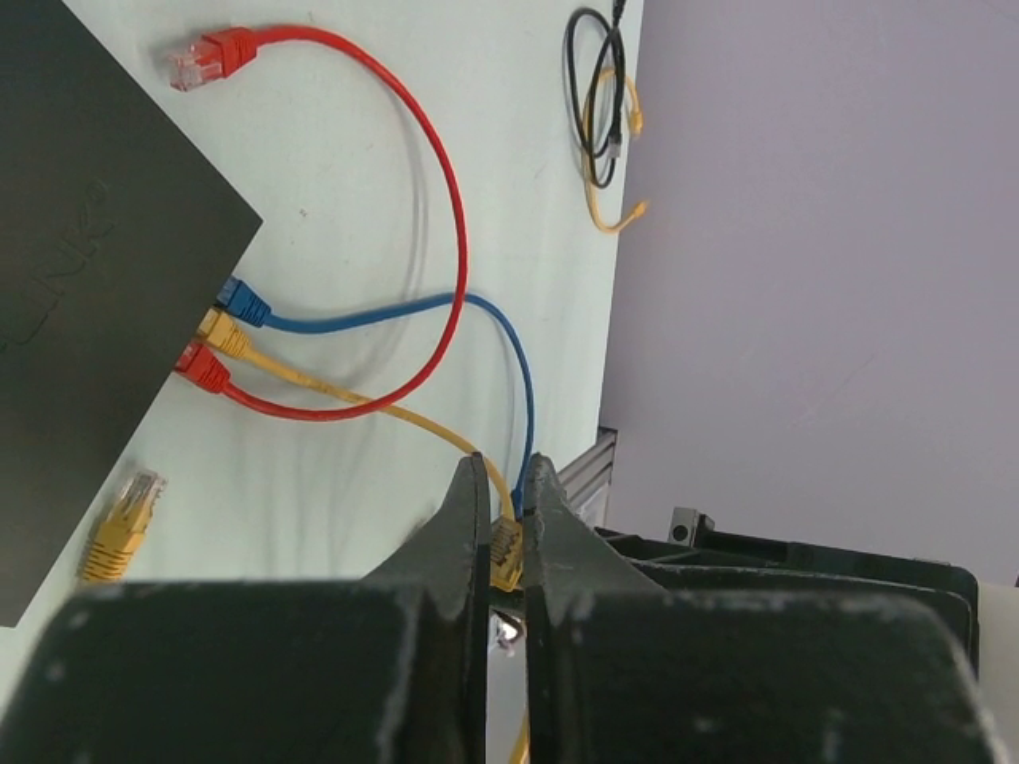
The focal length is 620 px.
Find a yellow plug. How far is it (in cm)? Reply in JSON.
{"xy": [118, 537], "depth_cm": 22.5}
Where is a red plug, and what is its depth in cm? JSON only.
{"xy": [225, 51], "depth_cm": 22.9}
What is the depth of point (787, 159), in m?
0.718
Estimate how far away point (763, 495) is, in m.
0.806
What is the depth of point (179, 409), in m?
0.249
